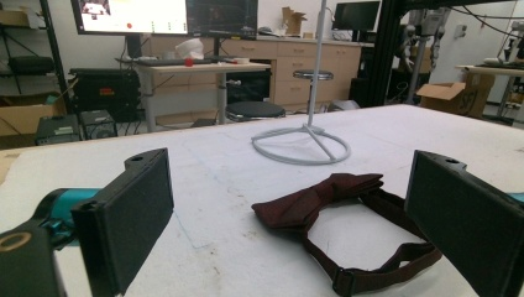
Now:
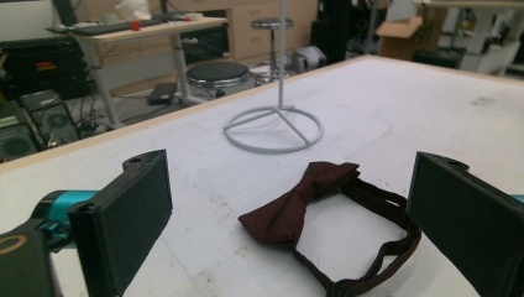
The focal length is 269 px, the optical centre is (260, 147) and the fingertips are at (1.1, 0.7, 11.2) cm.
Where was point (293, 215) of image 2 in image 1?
[307, 205]
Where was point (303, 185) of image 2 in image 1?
[322, 185]
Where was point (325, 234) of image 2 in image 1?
[340, 235]
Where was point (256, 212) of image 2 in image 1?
[270, 202]
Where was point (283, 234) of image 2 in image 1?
[294, 219]
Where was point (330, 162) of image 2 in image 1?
[353, 174]
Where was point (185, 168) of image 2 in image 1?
[209, 164]
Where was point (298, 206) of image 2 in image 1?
[314, 199]
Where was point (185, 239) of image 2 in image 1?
[197, 217]
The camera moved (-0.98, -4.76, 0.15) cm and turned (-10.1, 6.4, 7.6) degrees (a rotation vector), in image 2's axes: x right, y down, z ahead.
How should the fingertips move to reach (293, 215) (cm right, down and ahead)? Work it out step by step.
In image 1: (307, 205)
Lens distortion: small
Without the rotation = (307, 205) rotated by (10.1, -6.4, -7.6) degrees = (280, 152)
Disparity in y = 152 - 215 = -63 px
Pixels from centre = 152 - 147 = 5 px
Depth = (focal length * move down - pixels from centre * move ahead) / disparity = (269 * (-4.76) - 5 * 0.15) / (-63) = (-1280.44 - 0.75) / (-63) = -1281.19 / (-63) = 20.3 cm
Right of the camera = (x - centre x) * depth / focal length = (293 - 260) * 20.3 / 269 = 2.5 cm
Down from the camera = (y - centre y) * depth / focal length = (215 - 147) * 20.3 / 269 = 5.1 cm
From the fingertips = (right, down, depth) - fingertips = (2.5, 5.1, 20.3) - (1.1, 0.7, 11.2) = (1.4, 4.4, 9.1) cm
Would the fingertips close on that exact spot? no
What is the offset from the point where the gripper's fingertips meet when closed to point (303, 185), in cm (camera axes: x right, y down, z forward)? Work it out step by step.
In image 1: (322, 185)
Lens distortion: small
Without the rotation = (322, 185) rotated by (10.1, -6.4, -7.6) degrees = (292, 131)
Disparity in y = 131 - 185 = -54 px
Pixels from centre = 131 - 147 = -16 px
Depth = (focal length * move down - pixels from centre * move ahead) / disparity = (269 * (-4.76) - (-16) * 0.15) / (-54) = (-1280.44 - (-2.4)) / (-54) = -1278.04 / (-54) = 23.7 cm
Right of the camera = (x - centre x) * depth / focal length = (303 - 260) * 23.7 / 269 = 3.8 cm
Down from the camera = (y - centre y) * depth / focal length = (185 - 147) * 23.7 / 269 = 3.3 cm
From the fingertips = (right, down, depth) - fingertips = (3.8, 3.3, 23.7) - (1.1, 0.7, 11.2) = (2.7, 2.6, 12.5) cm
Would the fingertips close on that exact spot? no
